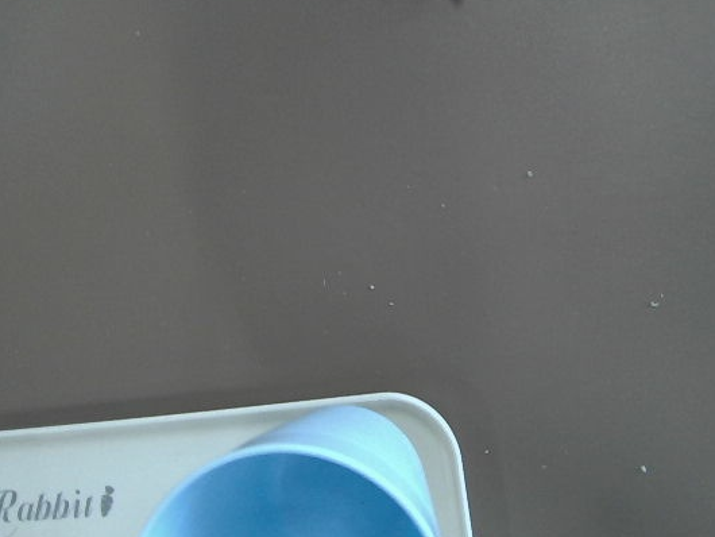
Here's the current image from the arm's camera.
Estimate the real-world distance between point (698, 261) and point (136, 413). I need it in mm. Answer: 295 mm
Estimate the real-world distance between point (234, 363) and point (399, 244). I need it in mm. Answer: 108 mm
Estimate the real-world distance between point (696, 478) and point (483, 348). I need it in mm. Answer: 112 mm
hey which is further back, point (698, 261) or point (234, 363) Answer: point (234, 363)
What's the distance from my viewpoint to point (483, 348)? I need it in mm. Answer: 304 mm
